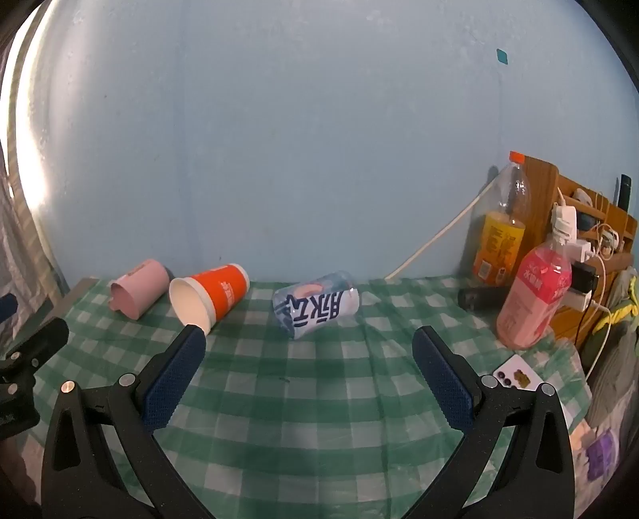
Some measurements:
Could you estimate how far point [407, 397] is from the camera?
9.1in
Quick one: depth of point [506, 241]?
12.7in
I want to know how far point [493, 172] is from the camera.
13.9in
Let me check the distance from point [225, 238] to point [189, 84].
10.7in
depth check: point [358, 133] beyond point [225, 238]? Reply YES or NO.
NO
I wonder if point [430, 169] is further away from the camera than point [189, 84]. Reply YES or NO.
YES
